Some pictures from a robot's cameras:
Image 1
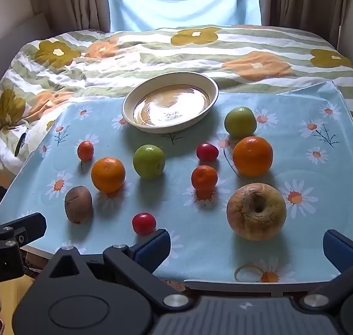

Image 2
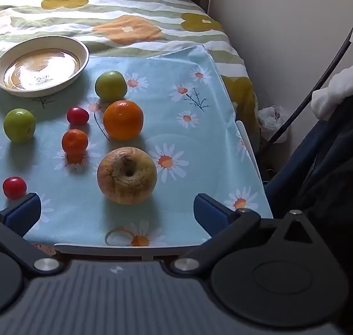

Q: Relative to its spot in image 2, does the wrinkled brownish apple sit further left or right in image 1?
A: right
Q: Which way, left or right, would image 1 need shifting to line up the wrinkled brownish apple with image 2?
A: left
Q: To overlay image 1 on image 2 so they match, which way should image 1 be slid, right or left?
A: left
